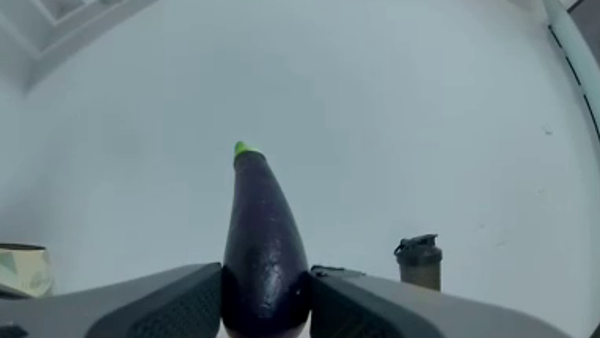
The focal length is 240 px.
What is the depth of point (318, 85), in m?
0.718
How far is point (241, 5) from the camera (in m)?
0.814
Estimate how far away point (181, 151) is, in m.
0.620
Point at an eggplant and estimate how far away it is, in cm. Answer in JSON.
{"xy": [266, 272], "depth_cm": 10.3}
